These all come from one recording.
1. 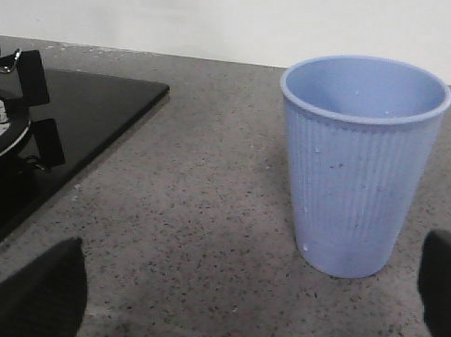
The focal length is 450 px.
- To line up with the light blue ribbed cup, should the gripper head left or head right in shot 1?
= right
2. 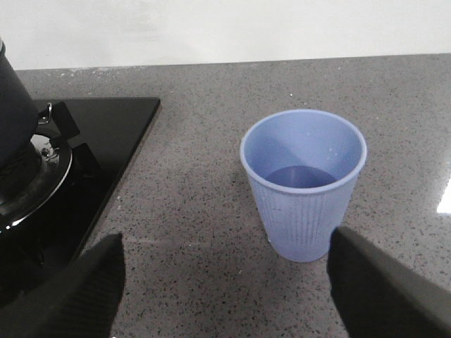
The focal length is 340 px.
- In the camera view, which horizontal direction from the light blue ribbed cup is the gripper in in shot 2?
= left
